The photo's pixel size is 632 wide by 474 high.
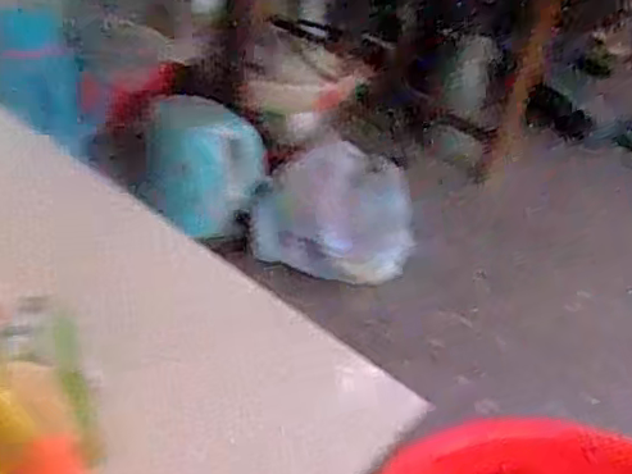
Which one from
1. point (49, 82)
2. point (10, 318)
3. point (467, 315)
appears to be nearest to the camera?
point (10, 318)

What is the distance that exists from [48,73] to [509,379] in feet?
3.04

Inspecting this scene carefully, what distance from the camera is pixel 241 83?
129.4 cm

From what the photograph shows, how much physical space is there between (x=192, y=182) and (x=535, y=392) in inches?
27.89

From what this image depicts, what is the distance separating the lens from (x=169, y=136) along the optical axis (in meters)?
1.29

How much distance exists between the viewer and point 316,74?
4.379 ft

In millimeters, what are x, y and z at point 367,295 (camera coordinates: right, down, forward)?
(98, 112, 1398)

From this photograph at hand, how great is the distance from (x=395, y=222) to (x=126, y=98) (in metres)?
0.56

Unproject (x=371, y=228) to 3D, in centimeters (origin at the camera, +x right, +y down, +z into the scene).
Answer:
(10.9, -1.6, 143.6)

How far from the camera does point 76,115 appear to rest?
3.920 feet

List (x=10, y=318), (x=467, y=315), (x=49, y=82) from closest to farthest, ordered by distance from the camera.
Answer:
(x=10, y=318) → (x=49, y=82) → (x=467, y=315)

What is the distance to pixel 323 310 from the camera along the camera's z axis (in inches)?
56.17

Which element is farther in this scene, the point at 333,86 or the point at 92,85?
the point at 333,86

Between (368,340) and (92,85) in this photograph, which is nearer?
(92,85)

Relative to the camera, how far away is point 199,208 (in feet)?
4.33

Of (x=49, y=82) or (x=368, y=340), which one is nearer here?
(x=49, y=82)

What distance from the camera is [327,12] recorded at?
1.34 m

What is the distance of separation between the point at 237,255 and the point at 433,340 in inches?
15.68

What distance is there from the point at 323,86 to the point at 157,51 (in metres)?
0.32

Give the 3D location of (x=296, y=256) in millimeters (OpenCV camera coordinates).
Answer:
(-37, 38, 1397)

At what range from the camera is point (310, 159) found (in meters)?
1.37

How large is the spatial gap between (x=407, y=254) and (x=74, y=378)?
0.94 metres

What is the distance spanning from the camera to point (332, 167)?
1.40 metres
